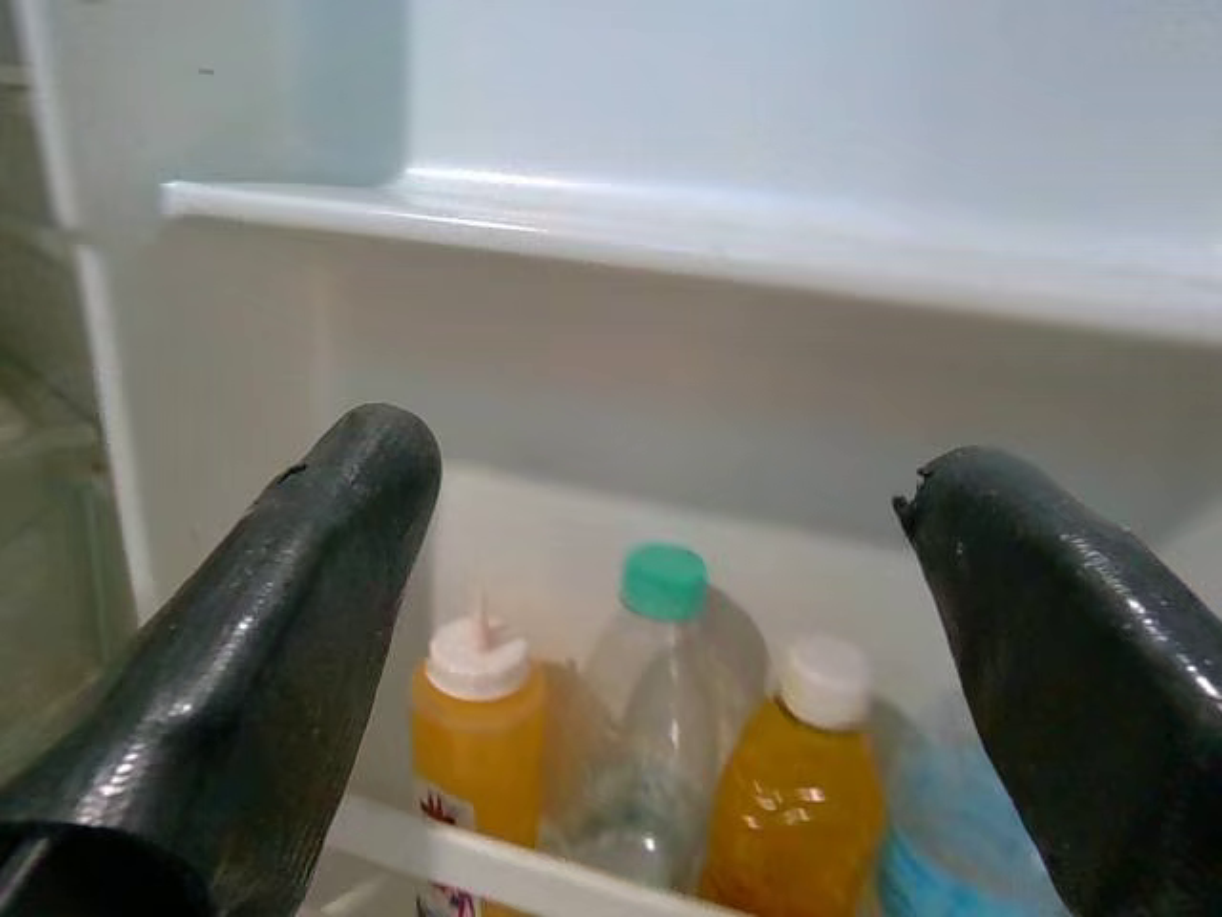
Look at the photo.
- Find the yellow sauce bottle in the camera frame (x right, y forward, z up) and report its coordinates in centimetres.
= [6.1, 24.3, -12.0]
